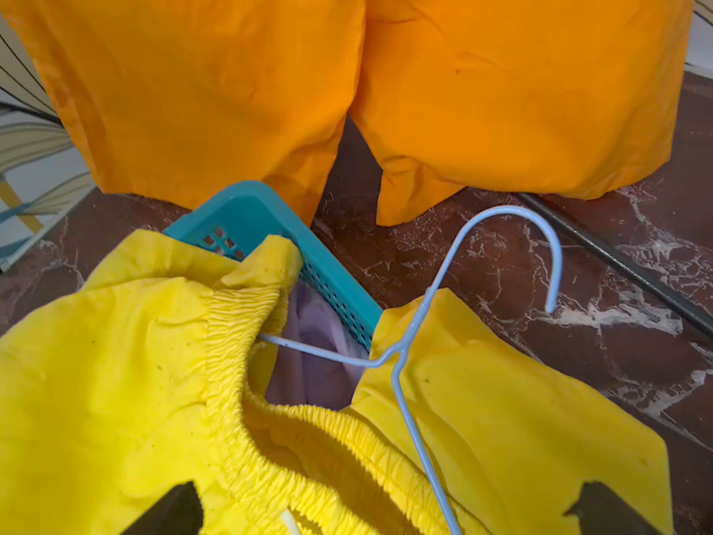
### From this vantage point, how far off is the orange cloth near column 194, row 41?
Around 31.5 cm.

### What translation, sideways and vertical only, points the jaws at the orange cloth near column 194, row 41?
Left: 15.6 cm / up: 10.6 cm.

